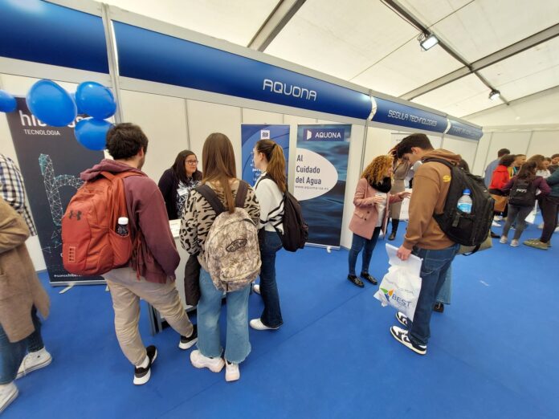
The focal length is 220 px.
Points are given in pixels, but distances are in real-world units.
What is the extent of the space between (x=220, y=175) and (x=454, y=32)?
5.19 m

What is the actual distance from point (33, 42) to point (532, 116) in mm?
11926

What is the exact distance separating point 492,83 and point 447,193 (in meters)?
7.63

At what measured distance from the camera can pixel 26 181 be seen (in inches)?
87.1

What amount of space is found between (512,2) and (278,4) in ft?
12.0

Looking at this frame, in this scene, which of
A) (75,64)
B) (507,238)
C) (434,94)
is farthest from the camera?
(434,94)

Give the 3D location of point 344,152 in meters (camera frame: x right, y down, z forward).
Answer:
(0.96, -0.83, 3.24)

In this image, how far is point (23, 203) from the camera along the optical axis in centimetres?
139

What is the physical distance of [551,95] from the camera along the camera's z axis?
696 cm

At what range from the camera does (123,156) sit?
3.81 ft

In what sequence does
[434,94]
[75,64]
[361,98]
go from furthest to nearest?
[434,94]
[361,98]
[75,64]

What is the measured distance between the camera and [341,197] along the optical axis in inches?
134

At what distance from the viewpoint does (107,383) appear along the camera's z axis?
58.3 inches

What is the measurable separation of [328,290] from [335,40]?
3.90 m

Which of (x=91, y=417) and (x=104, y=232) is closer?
(x=104, y=232)

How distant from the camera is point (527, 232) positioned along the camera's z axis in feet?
15.9

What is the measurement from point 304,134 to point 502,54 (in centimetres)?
507

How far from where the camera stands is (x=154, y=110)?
10.8ft

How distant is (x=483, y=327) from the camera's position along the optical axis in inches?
82.2

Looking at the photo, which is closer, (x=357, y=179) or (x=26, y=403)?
(x=26, y=403)

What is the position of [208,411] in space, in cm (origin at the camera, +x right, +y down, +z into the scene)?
(-43, 122, 133)

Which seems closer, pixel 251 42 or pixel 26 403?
pixel 26 403

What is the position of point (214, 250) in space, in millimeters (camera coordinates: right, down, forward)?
(-343, 213, 1161)
